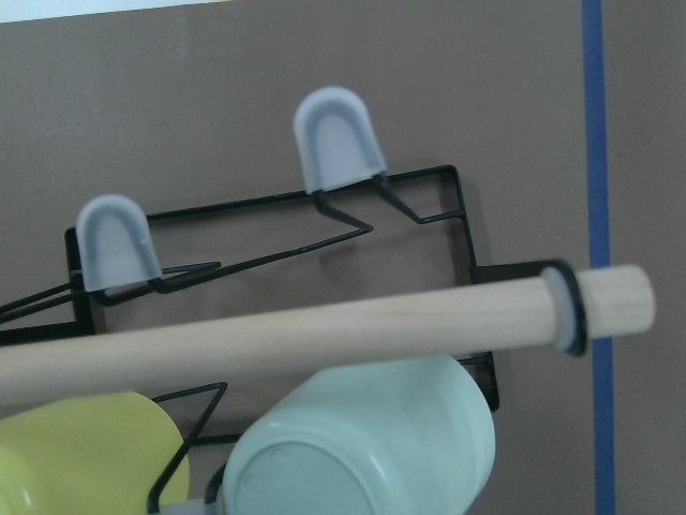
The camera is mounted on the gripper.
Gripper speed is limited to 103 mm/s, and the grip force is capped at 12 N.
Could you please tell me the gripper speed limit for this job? The gripper speed limit is 103 mm/s.
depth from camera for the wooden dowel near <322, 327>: 10.6 cm
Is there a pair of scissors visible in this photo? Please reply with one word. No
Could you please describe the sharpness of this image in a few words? Slightly soft and blurry
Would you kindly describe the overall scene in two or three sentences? A black wire rack with pale plastic-capped prongs sits against a plain grey surface. A light wooden rod runs across it, with a yellow-green cup and a pale aqua cup near the bottom. A strip of blue runs along the right side.
